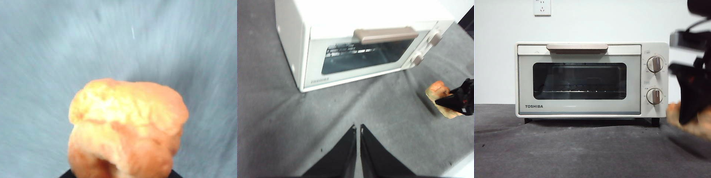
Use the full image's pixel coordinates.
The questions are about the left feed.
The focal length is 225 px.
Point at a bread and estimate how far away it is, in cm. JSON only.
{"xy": [125, 138], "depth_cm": 8.2}
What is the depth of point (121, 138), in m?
0.081
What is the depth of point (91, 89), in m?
0.093
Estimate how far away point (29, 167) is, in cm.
17.2
